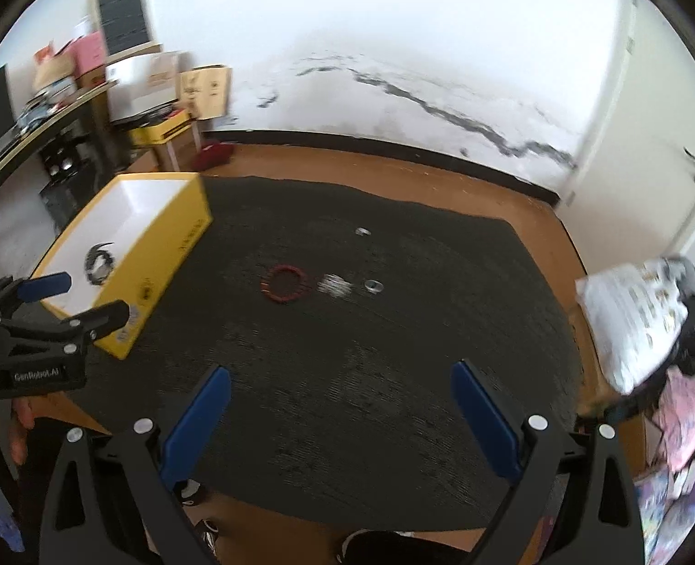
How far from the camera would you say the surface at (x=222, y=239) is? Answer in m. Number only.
0.452
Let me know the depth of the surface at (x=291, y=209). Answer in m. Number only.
0.511
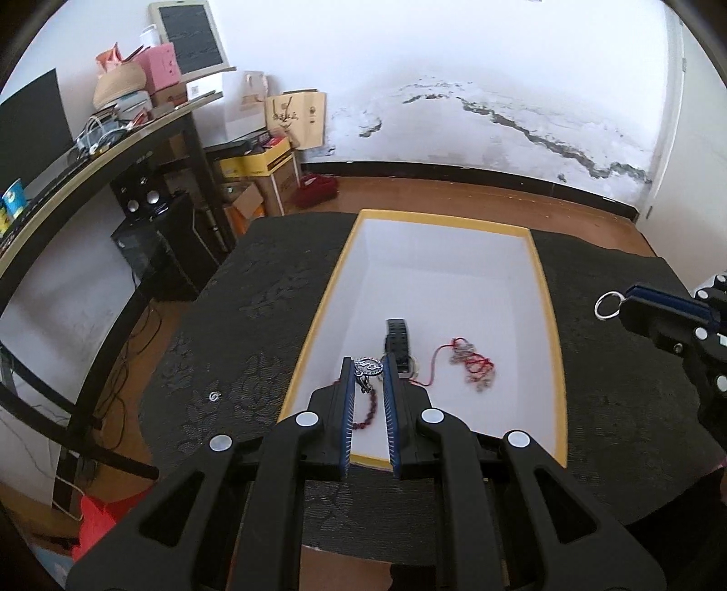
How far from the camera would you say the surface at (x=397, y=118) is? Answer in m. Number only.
1.319
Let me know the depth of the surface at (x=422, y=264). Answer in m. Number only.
0.429
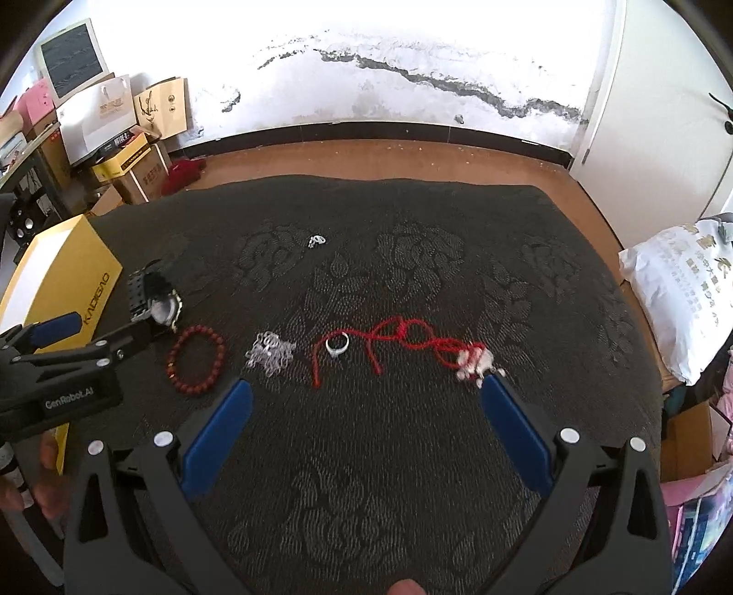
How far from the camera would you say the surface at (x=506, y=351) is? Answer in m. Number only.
0.218
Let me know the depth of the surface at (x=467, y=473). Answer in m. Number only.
0.166
